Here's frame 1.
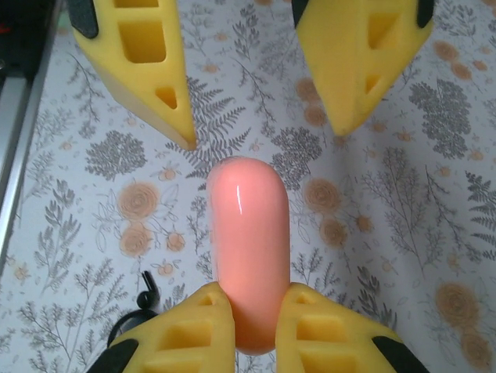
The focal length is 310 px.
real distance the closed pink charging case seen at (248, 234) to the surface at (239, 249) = 0.005 meters
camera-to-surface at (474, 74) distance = 0.442 meters
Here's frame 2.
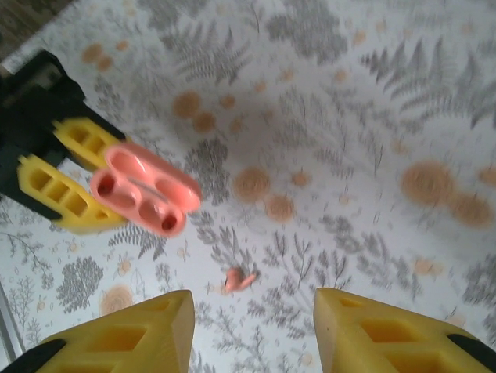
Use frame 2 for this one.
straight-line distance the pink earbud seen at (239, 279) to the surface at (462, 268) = 0.199 meters
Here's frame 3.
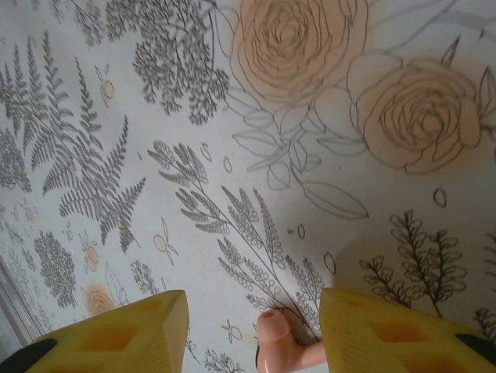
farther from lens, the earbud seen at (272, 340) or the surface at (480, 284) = the earbud seen at (272, 340)
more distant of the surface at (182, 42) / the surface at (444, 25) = the surface at (182, 42)
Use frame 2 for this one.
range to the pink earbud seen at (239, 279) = 0.302 meters
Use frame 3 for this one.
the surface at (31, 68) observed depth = 0.172 meters
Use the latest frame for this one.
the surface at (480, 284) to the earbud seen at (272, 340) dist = 0.065 meters
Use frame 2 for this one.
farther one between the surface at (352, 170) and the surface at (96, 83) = the surface at (96, 83)
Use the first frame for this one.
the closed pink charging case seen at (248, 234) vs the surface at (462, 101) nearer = the closed pink charging case seen at (248, 234)
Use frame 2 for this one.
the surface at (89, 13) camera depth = 0.522 meters
